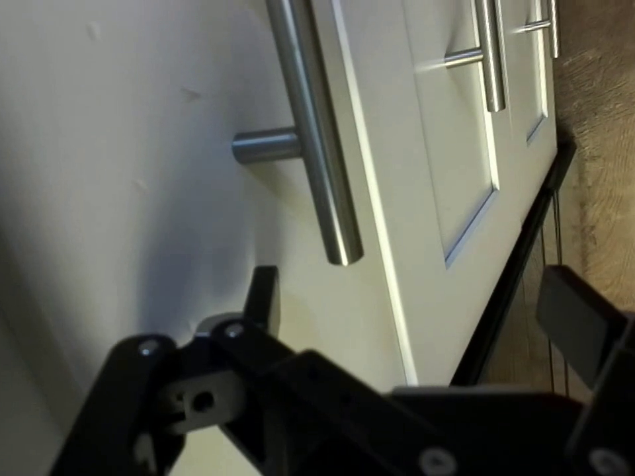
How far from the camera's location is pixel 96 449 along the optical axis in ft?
0.26

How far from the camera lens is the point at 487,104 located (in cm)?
33.5

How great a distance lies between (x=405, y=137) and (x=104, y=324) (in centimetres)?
19.5

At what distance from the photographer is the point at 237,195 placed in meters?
0.15

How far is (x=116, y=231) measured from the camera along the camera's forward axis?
0.12 metres

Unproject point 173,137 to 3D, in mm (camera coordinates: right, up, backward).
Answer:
(-39, 27, -133)

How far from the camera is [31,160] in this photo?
102 mm

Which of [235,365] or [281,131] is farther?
[281,131]

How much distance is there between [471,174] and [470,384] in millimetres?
156

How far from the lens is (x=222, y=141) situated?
14.8cm

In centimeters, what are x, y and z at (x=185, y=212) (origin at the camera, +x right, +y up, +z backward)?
(-3.7, 0.7, -13.6)

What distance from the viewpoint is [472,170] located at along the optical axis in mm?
377

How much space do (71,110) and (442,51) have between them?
274mm

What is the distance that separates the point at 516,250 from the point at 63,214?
0.43 meters

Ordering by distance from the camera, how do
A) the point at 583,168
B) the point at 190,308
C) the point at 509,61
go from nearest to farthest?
the point at 190,308, the point at 509,61, the point at 583,168

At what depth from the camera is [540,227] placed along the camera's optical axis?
52.7 cm

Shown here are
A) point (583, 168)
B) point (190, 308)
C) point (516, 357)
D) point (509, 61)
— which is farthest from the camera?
point (583, 168)

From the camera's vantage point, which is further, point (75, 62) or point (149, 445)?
point (75, 62)

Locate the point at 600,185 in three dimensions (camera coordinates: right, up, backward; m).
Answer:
(0.483, 0.090, -0.827)

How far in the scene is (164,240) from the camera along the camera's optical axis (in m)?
0.13

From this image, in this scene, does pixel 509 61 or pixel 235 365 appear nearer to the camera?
pixel 235 365

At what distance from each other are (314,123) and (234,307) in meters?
0.06

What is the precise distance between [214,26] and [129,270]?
0.257 ft
